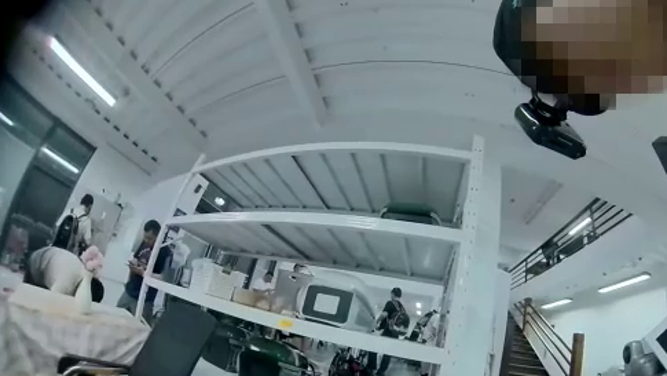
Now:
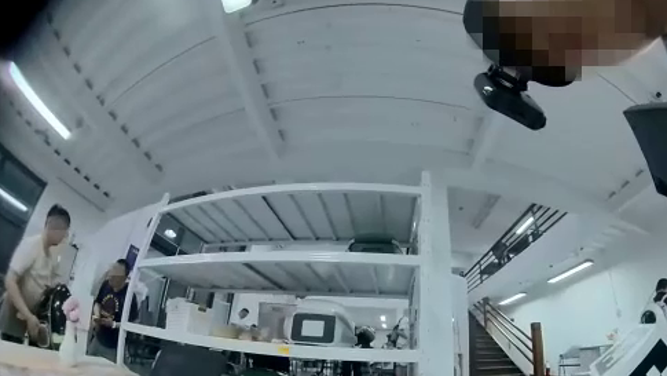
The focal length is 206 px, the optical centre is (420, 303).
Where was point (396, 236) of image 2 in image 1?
[437, 210]
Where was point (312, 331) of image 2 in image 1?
[326, 307]
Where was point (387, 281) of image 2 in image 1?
[422, 265]
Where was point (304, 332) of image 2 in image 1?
[317, 307]
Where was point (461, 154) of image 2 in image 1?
[519, 133]
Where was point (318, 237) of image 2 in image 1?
[353, 208]
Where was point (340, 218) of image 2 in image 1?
[376, 185]
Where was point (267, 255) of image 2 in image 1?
[289, 217]
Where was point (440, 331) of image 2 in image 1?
[475, 327]
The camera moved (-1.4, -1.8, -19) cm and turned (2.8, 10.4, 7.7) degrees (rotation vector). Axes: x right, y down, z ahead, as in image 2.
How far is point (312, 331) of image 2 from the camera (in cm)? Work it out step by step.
Match in image 1: (326, 307)
Lens distortion: too large to triangulate
Depth by eye: about 94.3 cm
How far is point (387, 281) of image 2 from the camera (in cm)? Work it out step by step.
Match in image 1: (422, 265)
Lens distortion: small
Without the rotation = (422, 265) rotated by (-2.8, -10.4, -7.7) degrees = (380, 277)
Parallax in x = 380 - 387 = -7 px, too small to triangulate
Depth by eye: about 124.3 cm
